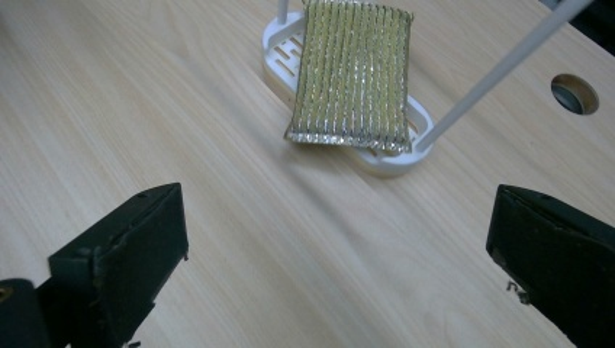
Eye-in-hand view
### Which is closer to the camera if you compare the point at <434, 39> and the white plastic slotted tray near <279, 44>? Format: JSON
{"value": "white plastic slotted tray near <279, 44>"}

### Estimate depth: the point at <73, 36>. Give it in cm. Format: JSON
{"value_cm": 27.3}

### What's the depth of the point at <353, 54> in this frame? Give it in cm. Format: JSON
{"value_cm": 24.5}

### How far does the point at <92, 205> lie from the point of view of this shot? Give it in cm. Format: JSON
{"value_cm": 22.1}

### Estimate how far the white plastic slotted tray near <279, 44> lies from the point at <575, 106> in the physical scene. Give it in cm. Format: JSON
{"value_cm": 29.4}

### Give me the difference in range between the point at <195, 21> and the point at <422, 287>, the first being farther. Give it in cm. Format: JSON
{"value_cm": 6.7}

